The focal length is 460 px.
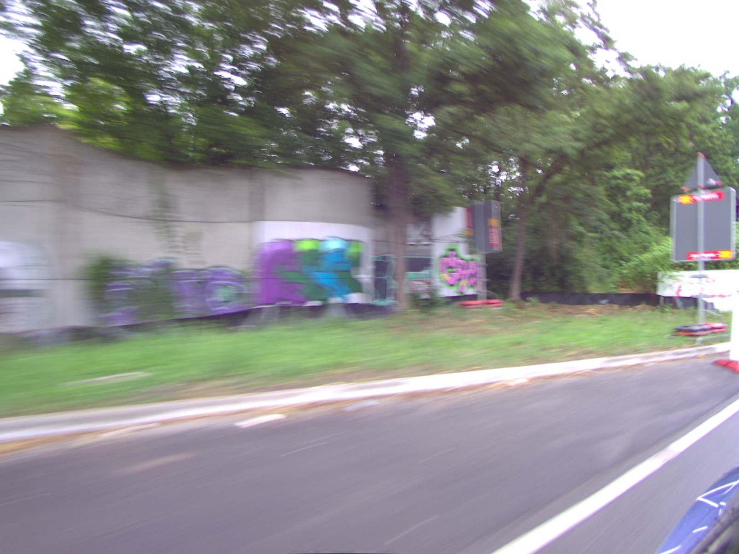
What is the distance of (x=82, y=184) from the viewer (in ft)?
32.3

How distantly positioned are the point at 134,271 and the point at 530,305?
44.4 ft

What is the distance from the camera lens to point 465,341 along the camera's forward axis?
8206 mm

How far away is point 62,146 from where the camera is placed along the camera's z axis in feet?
29.0

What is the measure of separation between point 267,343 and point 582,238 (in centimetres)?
1842

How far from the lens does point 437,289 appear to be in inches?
677

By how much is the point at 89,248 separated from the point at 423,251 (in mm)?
13178

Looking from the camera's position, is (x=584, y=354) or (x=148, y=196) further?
(x=148, y=196)

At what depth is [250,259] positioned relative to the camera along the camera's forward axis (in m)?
12.3

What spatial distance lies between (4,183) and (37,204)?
2.69 feet

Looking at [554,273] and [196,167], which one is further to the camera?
[554,273]

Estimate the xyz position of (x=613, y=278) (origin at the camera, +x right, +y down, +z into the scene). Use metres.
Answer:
(11.61, 0.06, 22.60)

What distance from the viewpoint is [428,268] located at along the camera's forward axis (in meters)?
19.9

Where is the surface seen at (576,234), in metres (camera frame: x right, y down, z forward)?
(9.29, -1.83, 21.17)

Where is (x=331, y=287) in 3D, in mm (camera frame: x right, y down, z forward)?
(-1064, 277, 12724)

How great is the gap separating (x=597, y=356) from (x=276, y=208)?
8.20 meters

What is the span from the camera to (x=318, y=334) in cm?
867

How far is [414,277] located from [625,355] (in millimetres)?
12043

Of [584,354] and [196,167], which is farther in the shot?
[196,167]

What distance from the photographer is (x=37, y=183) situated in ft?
28.8

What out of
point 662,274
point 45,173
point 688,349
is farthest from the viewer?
point 662,274

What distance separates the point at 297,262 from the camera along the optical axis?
12.3 metres

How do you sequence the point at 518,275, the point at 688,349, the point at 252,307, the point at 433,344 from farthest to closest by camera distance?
1. the point at 518,275
2. the point at 252,307
3. the point at 688,349
4. the point at 433,344
